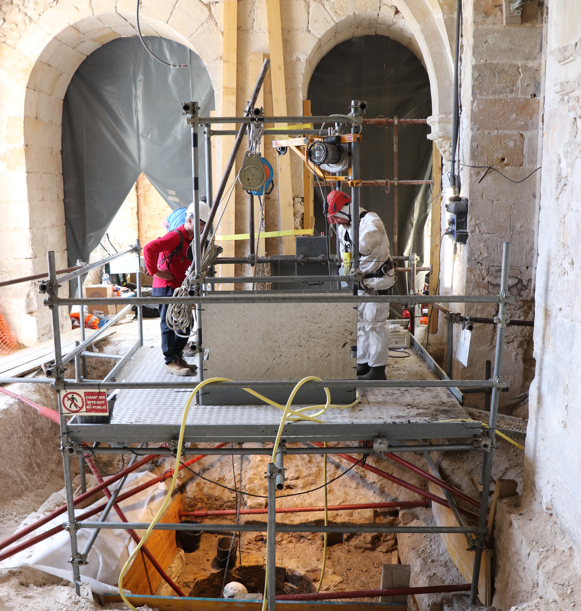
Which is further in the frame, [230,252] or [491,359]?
[230,252]

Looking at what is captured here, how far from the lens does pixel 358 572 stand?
198 inches

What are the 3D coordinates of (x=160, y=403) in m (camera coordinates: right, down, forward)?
(-0.95, 0.72, 3.94)

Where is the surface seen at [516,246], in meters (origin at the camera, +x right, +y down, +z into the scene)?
(2.22, -0.58, 5.29)

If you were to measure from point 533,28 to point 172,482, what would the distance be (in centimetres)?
504

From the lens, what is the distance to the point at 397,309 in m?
8.75

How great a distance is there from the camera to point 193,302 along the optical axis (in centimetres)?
319

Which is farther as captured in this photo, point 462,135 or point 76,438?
point 462,135

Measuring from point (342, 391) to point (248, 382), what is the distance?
811 millimetres

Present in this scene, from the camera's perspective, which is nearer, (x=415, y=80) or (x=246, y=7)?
(x=246, y=7)

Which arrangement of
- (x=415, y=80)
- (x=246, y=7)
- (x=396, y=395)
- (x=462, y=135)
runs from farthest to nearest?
(x=415, y=80), (x=246, y=7), (x=462, y=135), (x=396, y=395)

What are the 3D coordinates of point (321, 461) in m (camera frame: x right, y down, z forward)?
(0.34, 1.72, 5.90)

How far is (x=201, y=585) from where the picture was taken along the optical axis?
511 cm

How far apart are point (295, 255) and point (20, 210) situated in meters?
4.49

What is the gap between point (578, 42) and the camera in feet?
8.32

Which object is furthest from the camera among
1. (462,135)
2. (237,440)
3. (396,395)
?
(462,135)

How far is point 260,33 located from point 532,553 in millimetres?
6339

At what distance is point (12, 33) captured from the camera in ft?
23.0

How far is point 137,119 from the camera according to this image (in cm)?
789

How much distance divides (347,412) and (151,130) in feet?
19.2

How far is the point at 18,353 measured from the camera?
23.2 feet

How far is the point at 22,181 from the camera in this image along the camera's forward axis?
730 centimetres

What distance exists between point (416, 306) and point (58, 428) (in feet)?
17.0
